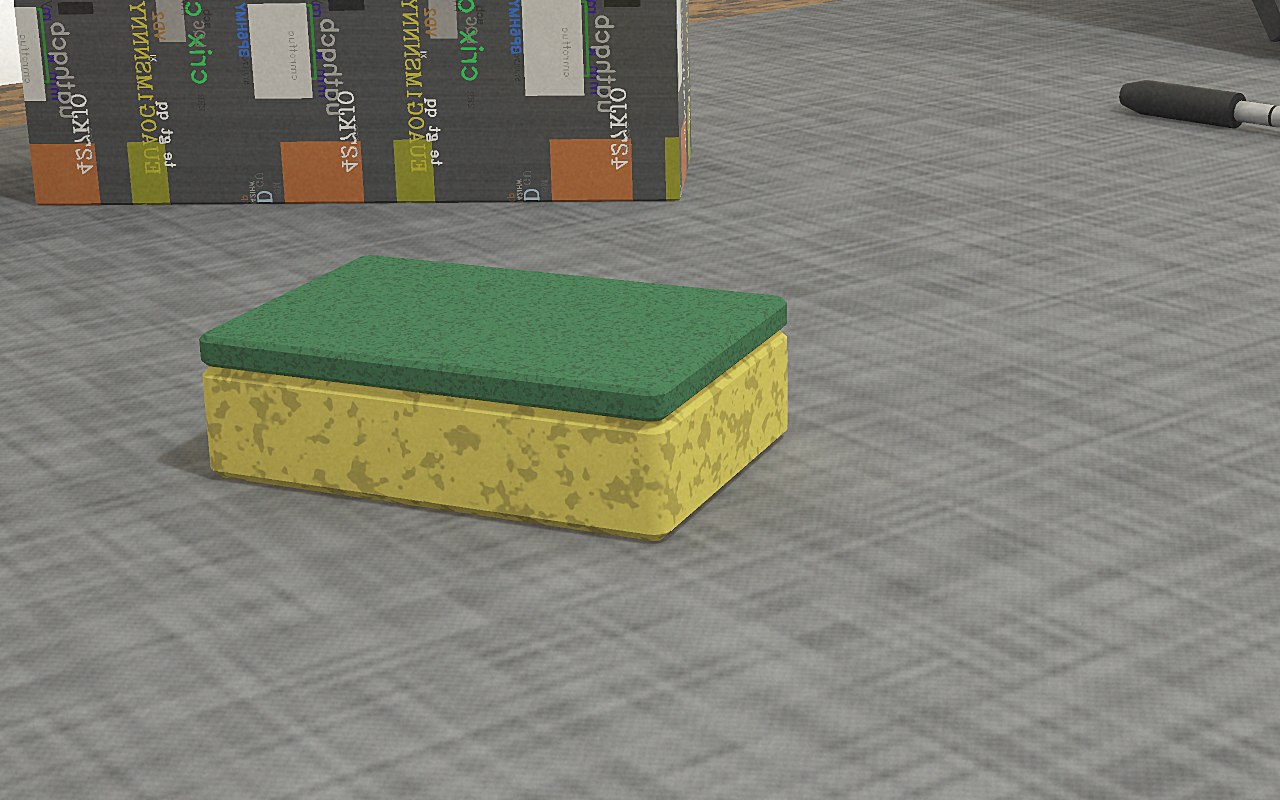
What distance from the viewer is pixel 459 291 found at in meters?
0.465

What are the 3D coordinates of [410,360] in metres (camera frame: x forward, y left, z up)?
(0.424, 0.041, 0.007)

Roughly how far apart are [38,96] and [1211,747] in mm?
423

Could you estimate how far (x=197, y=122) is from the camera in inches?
25.63

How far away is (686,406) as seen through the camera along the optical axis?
0.417 m

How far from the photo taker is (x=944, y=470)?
44.5 cm

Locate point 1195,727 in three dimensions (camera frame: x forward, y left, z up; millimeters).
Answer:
(342, -81, -48)

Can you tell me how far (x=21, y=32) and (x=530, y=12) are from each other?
0.463 ft

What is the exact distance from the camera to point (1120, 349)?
1.681 feet

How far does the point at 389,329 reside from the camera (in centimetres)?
44.2

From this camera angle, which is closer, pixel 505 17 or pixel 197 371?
pixel 197 371

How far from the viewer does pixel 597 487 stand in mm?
414

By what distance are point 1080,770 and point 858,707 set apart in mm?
36

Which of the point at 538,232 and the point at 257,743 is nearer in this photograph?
the point at 257,743

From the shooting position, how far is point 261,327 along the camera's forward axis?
0.445 meters
